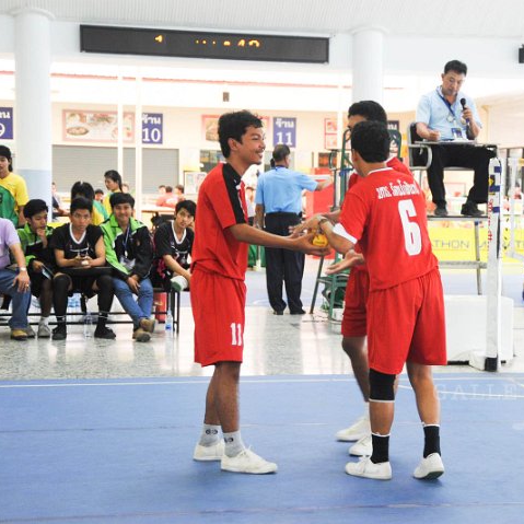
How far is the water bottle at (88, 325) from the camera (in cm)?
1049.2
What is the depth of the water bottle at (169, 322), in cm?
1060.2
